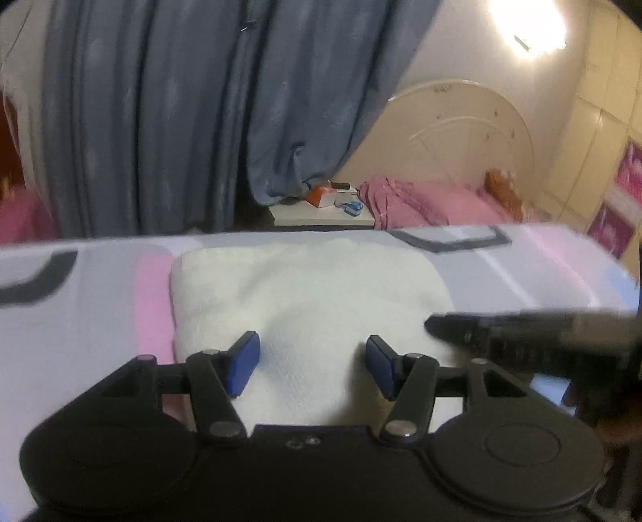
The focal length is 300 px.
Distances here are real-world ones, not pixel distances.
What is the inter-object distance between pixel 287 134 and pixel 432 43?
2.622 feet

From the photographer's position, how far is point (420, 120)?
118.0cm

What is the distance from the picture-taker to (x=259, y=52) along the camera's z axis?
0.78 meters

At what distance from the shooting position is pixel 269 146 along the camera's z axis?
0.98 metres

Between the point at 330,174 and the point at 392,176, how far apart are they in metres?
0.41

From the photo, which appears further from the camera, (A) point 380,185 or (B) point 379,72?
(A) point 380,185

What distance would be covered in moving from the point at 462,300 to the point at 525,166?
2.04 meters

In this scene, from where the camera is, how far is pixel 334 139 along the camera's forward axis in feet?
3.35

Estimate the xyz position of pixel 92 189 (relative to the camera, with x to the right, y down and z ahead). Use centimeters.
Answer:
(-76.8, -29.1, 79.0)

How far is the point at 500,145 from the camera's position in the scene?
1.41 meters

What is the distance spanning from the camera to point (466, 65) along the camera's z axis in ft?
3.42

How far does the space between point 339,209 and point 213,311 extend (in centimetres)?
106.2

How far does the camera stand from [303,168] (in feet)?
3.39

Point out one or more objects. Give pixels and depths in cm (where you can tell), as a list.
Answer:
- folded white cloth (305, 297)
- small white bedside table (321, 213): 111.4 cm

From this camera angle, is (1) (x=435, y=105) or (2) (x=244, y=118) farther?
(1) (x=435, y=105)

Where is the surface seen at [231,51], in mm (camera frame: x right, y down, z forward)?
(-281, -748, 768)

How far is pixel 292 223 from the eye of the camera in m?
1.04

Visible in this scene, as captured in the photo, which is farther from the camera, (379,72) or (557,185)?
(557,185)
